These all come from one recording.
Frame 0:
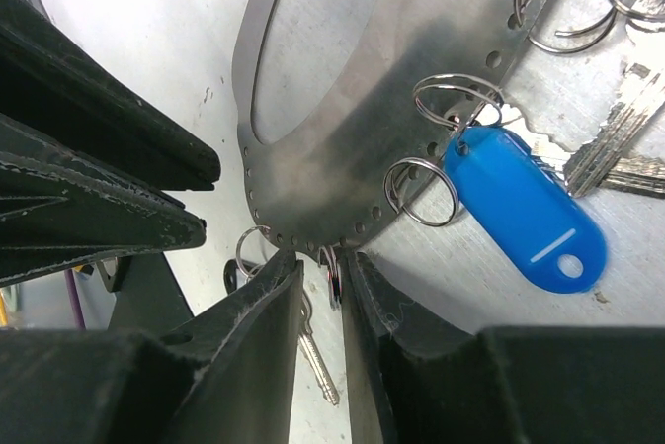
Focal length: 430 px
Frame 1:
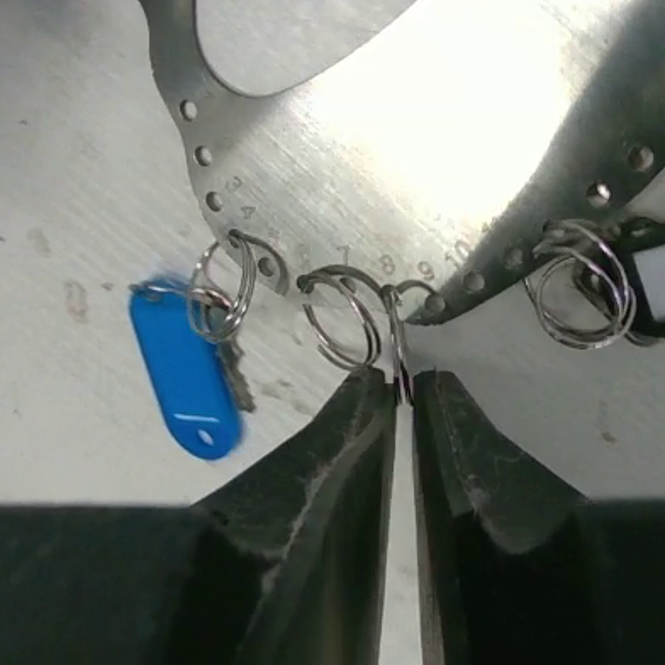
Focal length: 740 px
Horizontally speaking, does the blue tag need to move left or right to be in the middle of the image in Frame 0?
left
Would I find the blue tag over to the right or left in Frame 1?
left
